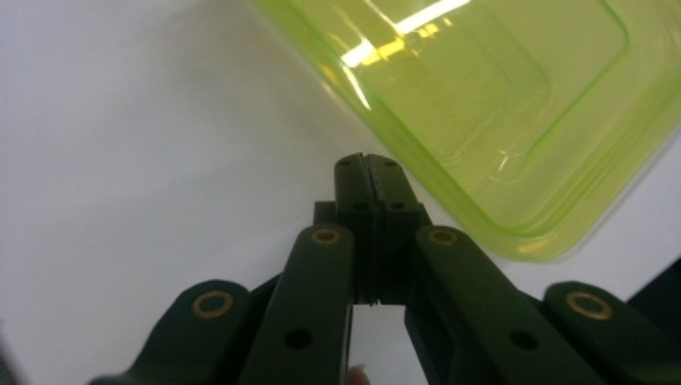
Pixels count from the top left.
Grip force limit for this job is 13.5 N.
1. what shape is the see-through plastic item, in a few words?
Rectangular with rounded corners
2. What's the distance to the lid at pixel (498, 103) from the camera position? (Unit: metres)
0.170 m
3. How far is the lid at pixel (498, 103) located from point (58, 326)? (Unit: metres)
0.200 m
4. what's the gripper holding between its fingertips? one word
Nothing
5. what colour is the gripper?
The gripper is black.
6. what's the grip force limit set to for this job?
The grip force limit is 13.5 N.
